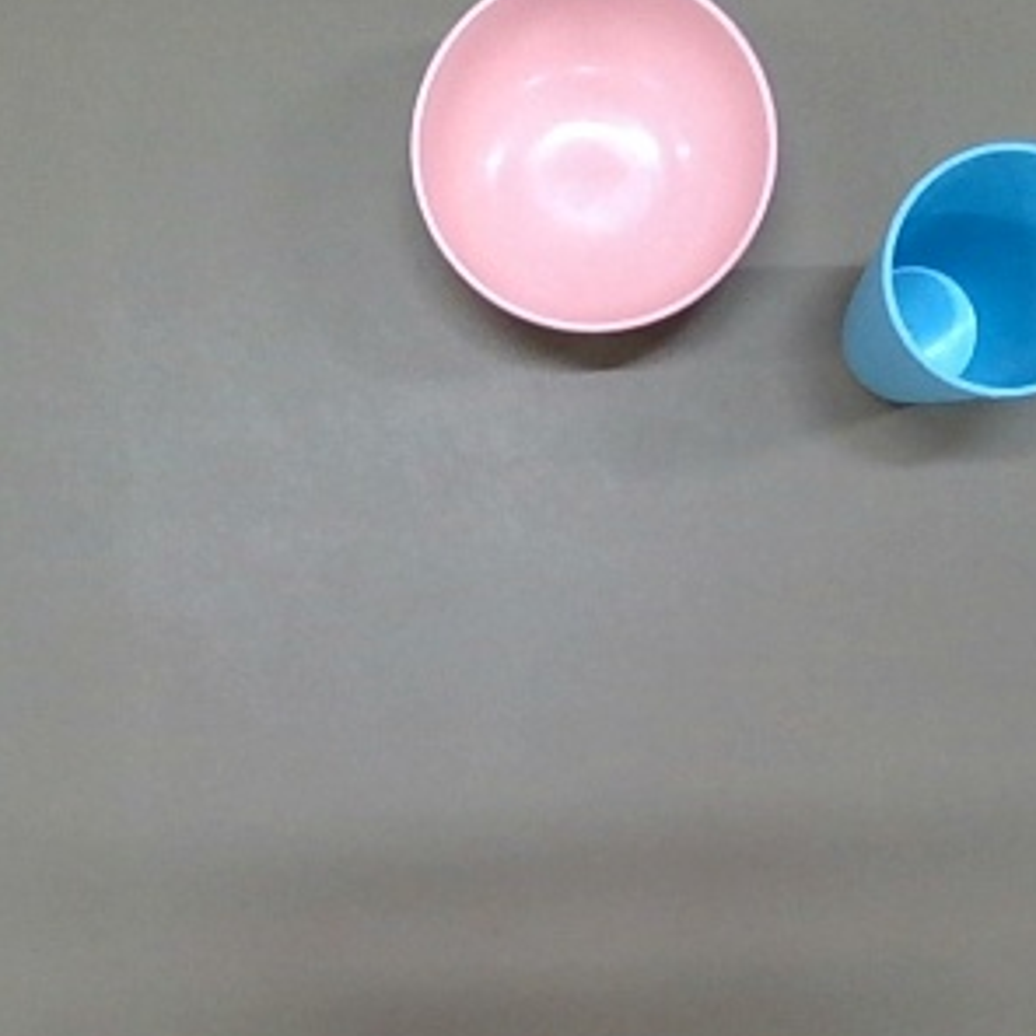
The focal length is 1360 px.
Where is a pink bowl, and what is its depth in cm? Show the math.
Pixel: (593, 127)
Opposite edges: (411, 147), (775, 147)
Apparent span = 775 - 411 = 364 px
True span ~ 13.8 cm
Distance = focal length * true span / apparent span = 1360 * 13.8 / 364 = 51.6 cm
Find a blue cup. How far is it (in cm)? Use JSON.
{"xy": [995, 285], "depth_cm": 53.0}
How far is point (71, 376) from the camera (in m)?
0.56
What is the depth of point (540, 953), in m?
0.57
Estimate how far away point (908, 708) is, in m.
0.56
